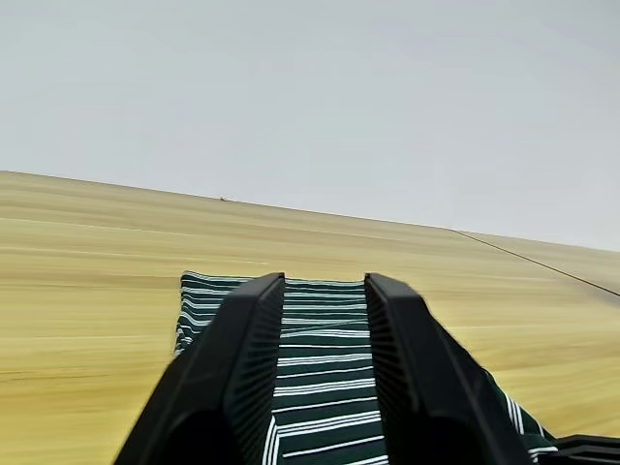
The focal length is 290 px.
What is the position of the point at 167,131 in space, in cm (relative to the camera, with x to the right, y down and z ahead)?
(-34.4, -28.3, 68.6)

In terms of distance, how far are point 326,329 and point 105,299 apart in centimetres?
22.9

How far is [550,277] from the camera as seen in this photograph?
0.735 metres

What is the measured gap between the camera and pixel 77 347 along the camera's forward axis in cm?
23.6

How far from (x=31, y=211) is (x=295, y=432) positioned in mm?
525

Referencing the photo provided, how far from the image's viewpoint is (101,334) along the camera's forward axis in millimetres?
253

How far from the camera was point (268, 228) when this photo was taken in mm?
620

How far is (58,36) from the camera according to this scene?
1.865 feet

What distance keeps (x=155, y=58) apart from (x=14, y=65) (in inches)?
10.77

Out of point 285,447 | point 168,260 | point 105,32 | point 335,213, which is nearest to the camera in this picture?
point 285,447

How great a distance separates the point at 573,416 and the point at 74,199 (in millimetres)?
784

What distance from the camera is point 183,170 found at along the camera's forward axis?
72.7cm

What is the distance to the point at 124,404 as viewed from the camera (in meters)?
0.204

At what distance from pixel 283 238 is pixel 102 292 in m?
0.322

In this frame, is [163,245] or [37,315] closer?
[37,315]

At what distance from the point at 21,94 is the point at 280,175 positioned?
1.845 ft

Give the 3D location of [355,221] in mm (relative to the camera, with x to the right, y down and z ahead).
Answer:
(117, -90, 848)

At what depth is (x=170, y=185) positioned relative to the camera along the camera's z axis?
733 millimetres

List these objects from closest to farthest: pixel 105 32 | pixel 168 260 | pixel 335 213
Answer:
pixel 168 260 < pixel 105 32 < pixel 335 213

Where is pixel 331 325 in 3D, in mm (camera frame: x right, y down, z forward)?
(19, 83, 331)

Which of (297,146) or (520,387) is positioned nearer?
(520,387)

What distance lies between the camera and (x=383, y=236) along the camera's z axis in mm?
748

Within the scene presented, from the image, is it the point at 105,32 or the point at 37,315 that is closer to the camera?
the point at 37,315
